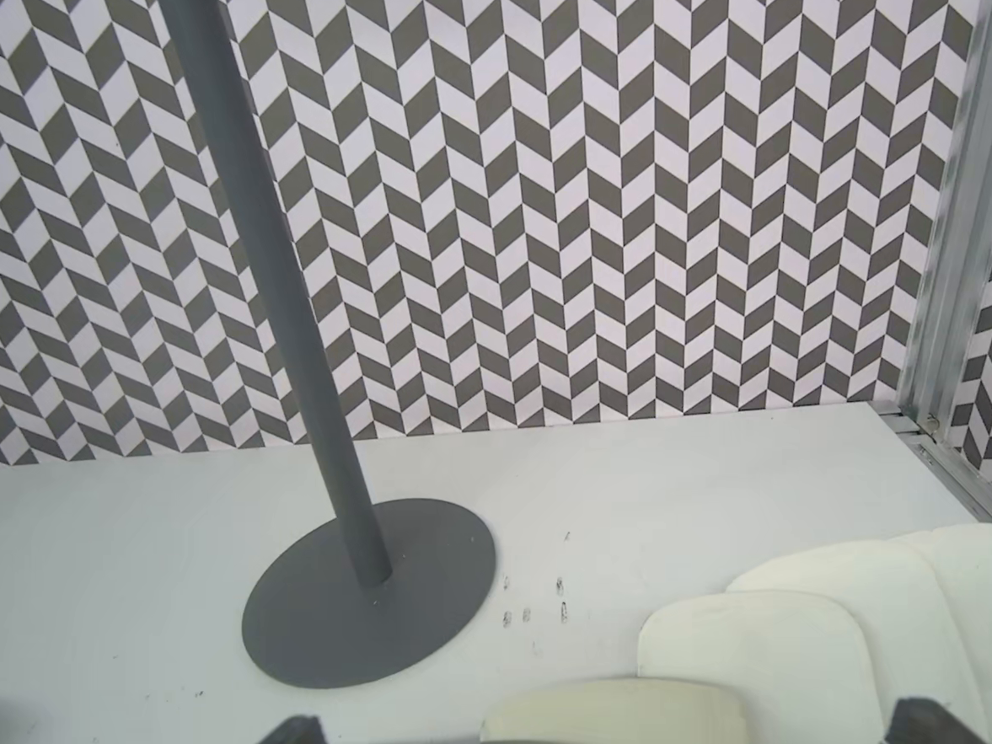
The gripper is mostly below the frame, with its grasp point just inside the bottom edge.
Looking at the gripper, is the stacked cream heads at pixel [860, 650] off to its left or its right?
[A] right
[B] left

A

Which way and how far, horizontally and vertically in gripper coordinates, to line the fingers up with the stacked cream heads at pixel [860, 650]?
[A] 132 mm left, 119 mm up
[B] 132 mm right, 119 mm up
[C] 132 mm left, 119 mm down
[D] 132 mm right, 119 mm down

D

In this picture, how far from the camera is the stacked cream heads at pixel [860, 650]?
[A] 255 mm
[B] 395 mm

A

